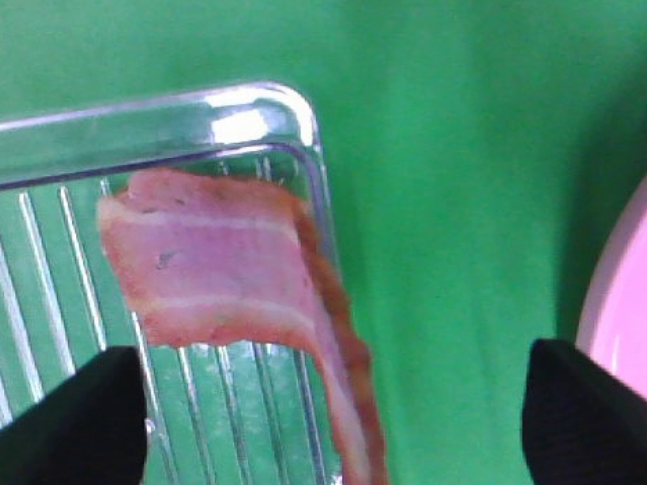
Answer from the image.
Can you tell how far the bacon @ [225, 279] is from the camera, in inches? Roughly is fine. ~7 in.
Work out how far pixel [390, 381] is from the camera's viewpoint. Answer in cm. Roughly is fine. ~21 cm.
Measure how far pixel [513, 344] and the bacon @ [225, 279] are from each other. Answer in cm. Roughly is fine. ~9 cm.
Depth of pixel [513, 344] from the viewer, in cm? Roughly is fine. ~21 cm.
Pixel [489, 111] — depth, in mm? ~186 mm.
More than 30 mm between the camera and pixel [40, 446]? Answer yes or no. Yes.
